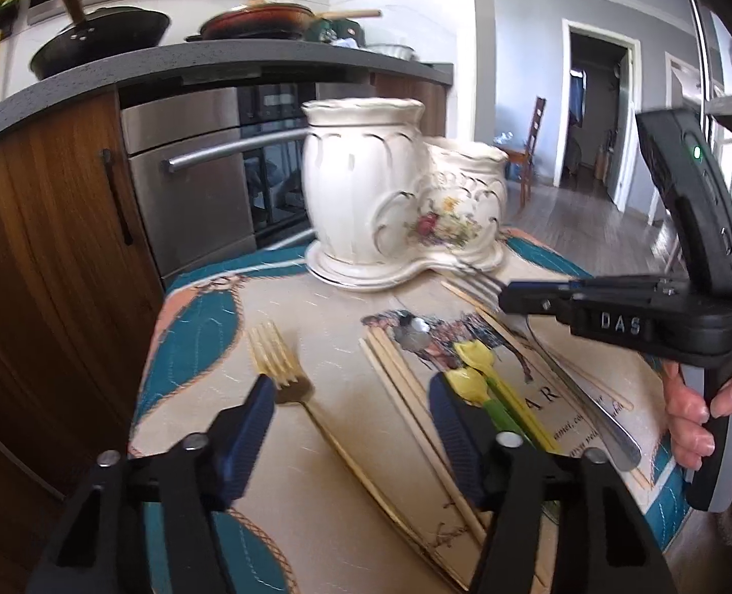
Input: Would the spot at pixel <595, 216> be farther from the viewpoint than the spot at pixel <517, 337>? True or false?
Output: True.
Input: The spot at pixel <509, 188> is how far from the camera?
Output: 2.606 m.
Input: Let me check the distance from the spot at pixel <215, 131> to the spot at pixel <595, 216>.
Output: 3.024 m.
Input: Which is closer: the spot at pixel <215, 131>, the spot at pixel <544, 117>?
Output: The spot at pixel <215, 131>.
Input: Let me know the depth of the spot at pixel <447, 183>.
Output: 0.220 m.
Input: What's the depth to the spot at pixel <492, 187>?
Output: 0.223 m.
